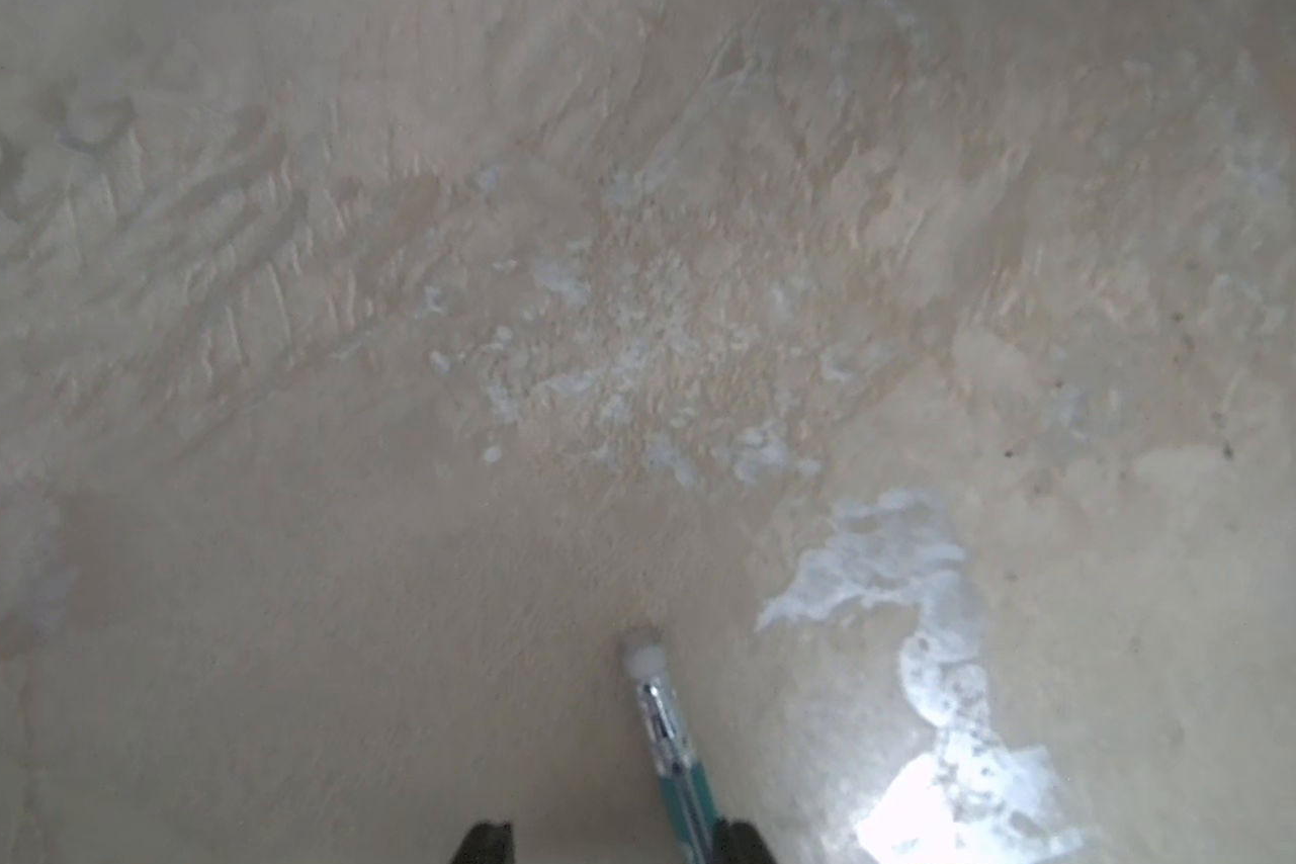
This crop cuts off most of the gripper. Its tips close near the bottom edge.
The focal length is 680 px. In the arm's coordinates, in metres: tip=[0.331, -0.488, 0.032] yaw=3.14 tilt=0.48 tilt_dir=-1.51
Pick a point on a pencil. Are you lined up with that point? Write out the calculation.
Pencil: pixel (670, 735)
Spot straight below the gripper: (626, 844)
Gap right in the image ~ 0.007 m
Gap up in the image ~ 0.015 m
Image right, in the arm's axes = (cos(yaw), sin(yaw)) = (cos(3.14), sin(3.14)) = (-1.000, 0.002)
Image up, in the arm's axes = (-sin(yaw), cos(yaw)) = (-0.002, -1.000)
Move = gap right * image right + gap up * image up = 0.007 * (-1.000, 0.002) + 0.015 * (-0.002, -1.000) = (-0.007, -0.015) m
Target = tip + move = (0.331, -0.488) + (-0.007, -0.015) = (0.324, -0.503) m
Length of the move = sqrt((-0.007)**2 + (-0.015)**2) = 0.017 m
Lined up (within 0.02 m)? 0.017 < 0.02, so yes
